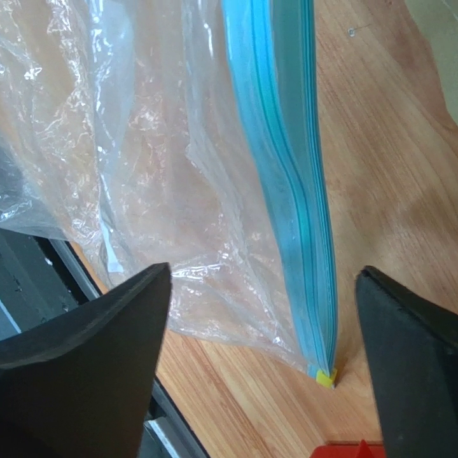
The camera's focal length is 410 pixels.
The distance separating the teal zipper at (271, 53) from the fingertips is 8 cm.
